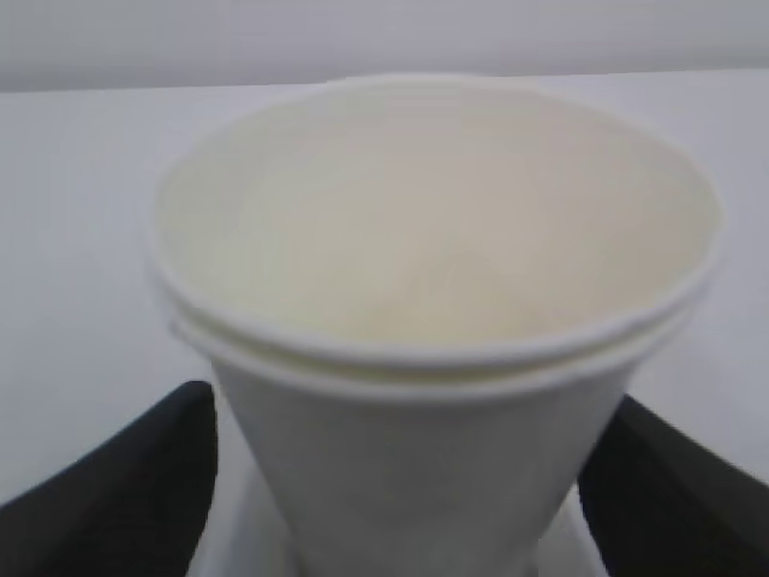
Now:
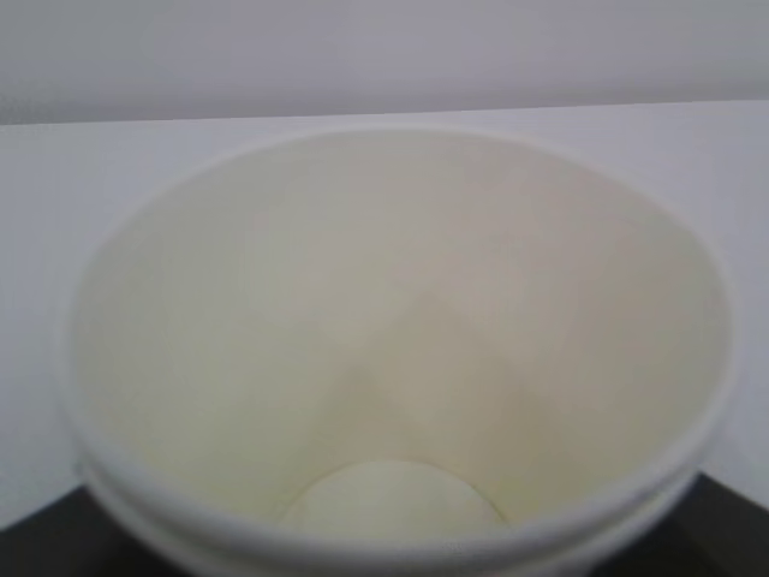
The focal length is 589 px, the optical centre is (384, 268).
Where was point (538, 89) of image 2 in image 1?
[533, 58]
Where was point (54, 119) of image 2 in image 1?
[62, 87]
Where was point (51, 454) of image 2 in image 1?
[78, 383]
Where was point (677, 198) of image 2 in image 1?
[660, 160]
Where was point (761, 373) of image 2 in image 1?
[728, 315]
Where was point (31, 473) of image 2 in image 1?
[61, 398]
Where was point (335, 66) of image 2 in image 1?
[335, 34]
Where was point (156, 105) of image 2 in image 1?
[161, 72]
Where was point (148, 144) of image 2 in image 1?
[154, 110]
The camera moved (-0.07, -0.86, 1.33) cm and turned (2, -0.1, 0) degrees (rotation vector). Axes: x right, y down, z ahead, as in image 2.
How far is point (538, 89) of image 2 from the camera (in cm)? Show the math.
Same point in image 1: (533, 58)
Lens distortion: small
Corrected for the turn = (533, 58) rotated by (-2, 0.1, 0) degrees = (532, 81)
Shift in y = 81 - 89 = -8 px, too small to triangulate
Depth ~ 33.5 cm
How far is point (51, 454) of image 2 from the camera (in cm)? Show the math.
Same point in image 1: (78, 383)
Lens distortion: small
Corrected for the turn = (78, 383) rotated by (-2, 0.1, 0) degrees = (77, 404)
Shift in y = 404 - 454 = -50 px
Pixels from centre = 404 - 268 = 136 px
Depth = (focal length * move down - pixels from centre * move ahead) / shift = (589 * (-0.86) - 136 * 1.33) / (-50) = (-506.54 - 180.88) / (-50) = -687.42 / (-50) = 13.7 cm
